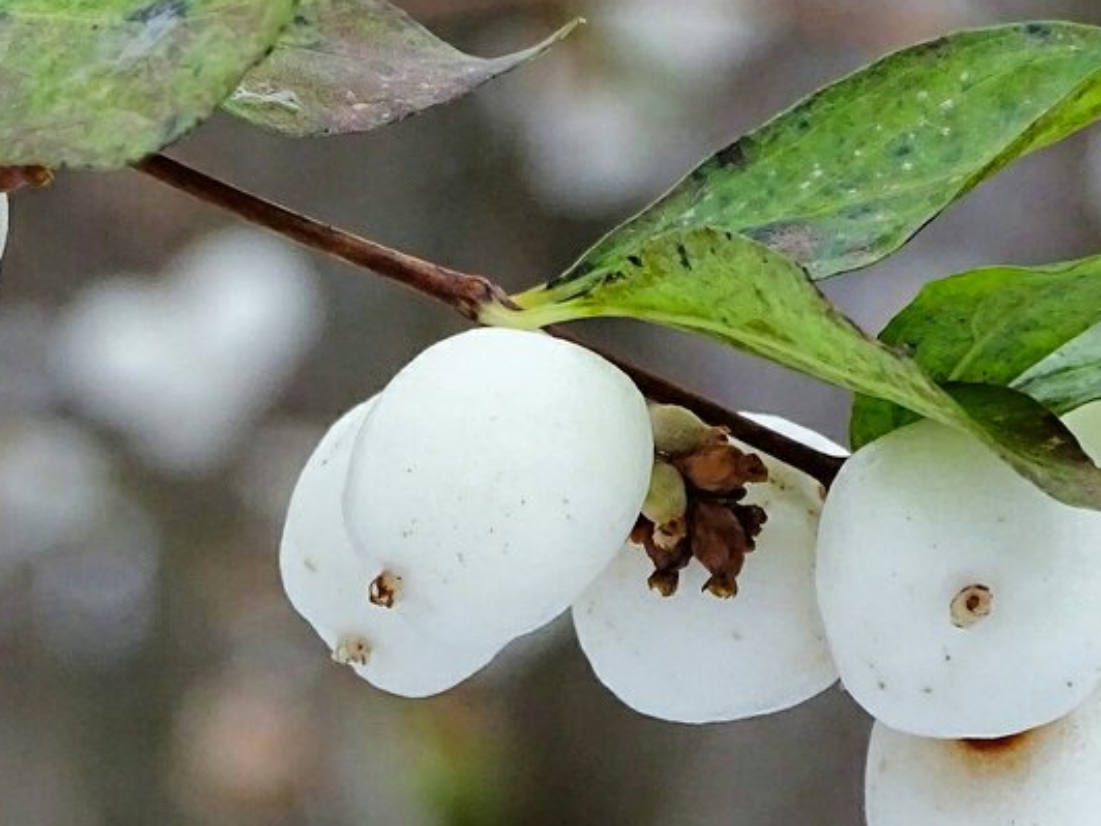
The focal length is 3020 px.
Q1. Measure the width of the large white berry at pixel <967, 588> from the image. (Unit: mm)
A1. 13 mm.

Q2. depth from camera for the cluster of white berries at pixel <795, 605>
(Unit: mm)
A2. 124 mm.

